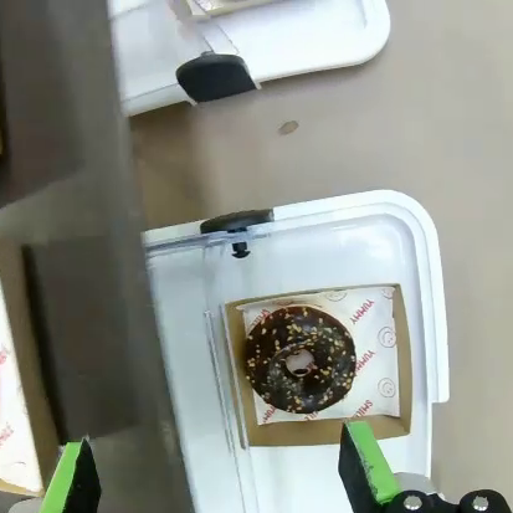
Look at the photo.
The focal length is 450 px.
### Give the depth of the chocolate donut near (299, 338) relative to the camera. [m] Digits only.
0.348

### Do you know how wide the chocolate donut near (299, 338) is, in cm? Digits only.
9.1

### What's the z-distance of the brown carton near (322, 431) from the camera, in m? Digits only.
0.374

